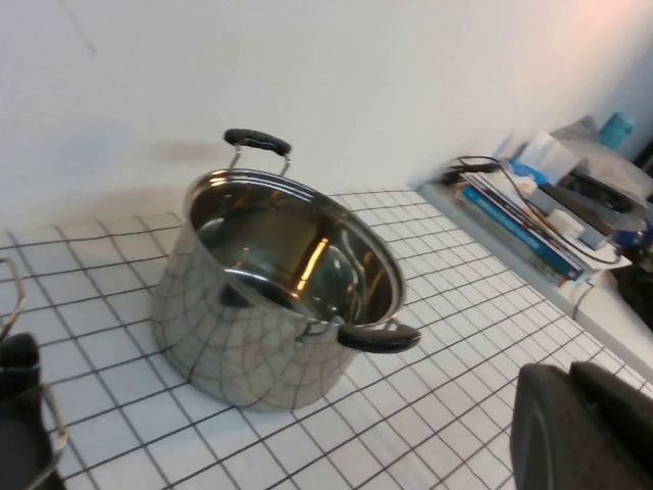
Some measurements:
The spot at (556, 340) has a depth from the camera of 96.0 cm.
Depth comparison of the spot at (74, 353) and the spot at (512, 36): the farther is the spot at (512, 36).
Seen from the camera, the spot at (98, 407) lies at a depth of 49.5 cm.
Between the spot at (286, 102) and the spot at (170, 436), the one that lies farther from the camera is the spot at (286, 102).
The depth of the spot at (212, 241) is 61.6 cm.
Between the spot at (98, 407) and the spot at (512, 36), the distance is 92.5 cm.
